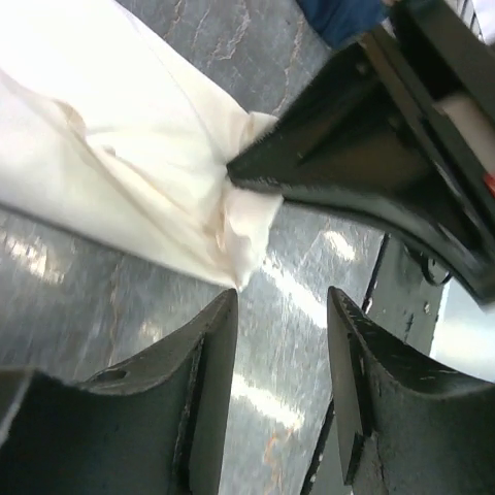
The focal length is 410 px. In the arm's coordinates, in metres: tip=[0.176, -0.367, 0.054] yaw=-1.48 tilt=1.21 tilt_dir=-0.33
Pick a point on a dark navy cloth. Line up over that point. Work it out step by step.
Dark navy cloth: at (336, 20)
Spot straight below the gripper: (208, 301)
Gap right in the image ~ 0.075 m
Gap up in the image ~ 0.171 m
Image right, in the arm's axes = (cos(yaw), sin(yaw)) = (cos(-1.48), sin(-1.48)) = (0.091, -0.996)
Image up, in the arm's axes = (-sin(yaw), cos(yaw)) = (0.996, 0.091)
Move = gap right * image right + gap up * image up = 0.075 * (0.091, -0.996) + 0.171 * (0.996, 0.091) = (0.177, -0.059) m
Goal = tip + move = (0.176, -0.367) + (0.177, -0.059) = (0.353, -0.426) m
Distance to move = sqrt(0.177**2 + (-0.059)**2) = 0.187 m
Lined up already (within 0.02 m)? 0.187 >= 0.02, so no
